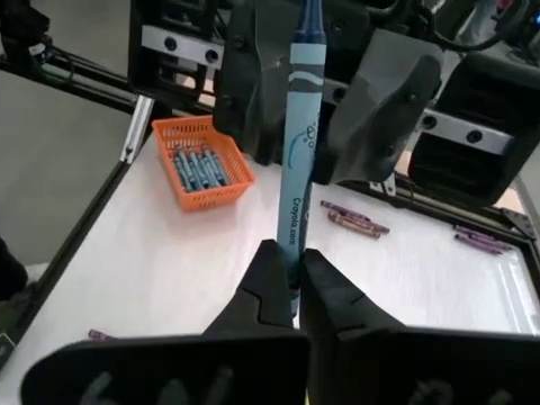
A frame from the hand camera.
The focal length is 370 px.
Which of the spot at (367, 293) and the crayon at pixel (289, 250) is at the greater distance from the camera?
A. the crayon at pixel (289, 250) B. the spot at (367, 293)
B
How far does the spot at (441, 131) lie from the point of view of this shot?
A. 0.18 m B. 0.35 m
A
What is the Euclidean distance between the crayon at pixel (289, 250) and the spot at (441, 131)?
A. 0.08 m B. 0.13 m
B
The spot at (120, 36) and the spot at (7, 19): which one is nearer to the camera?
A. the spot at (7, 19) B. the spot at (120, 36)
A
